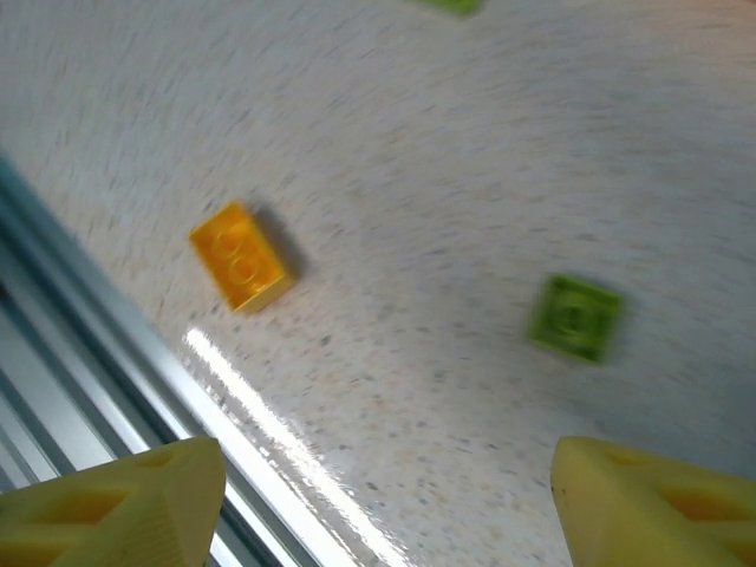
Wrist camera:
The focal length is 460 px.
<question>Hit the loose green brick @ (575, 317) sideways toward the farthest side edge of the frame. Which way is that, left or right?</question>
<answer>left</answer>
<question>A crop window is centered on the loose green brick @ (575, 317). To re-center it on the loose orange brick @ (242, 254), which way should it slide, right or left?</question>
<answer>left</answer>
